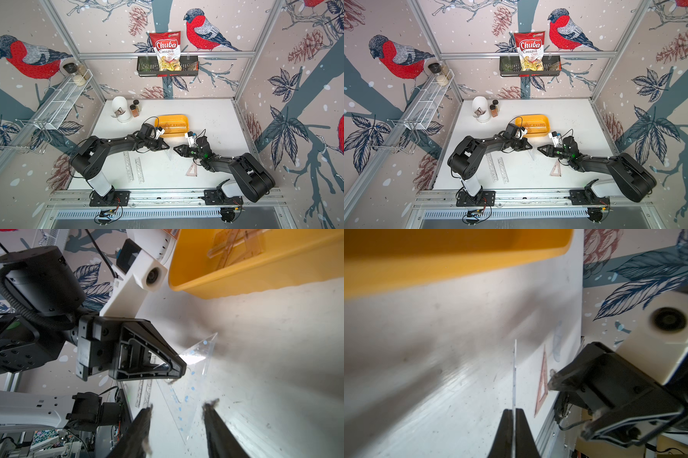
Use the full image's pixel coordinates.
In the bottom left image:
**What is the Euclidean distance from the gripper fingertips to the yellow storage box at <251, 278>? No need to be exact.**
13 cm

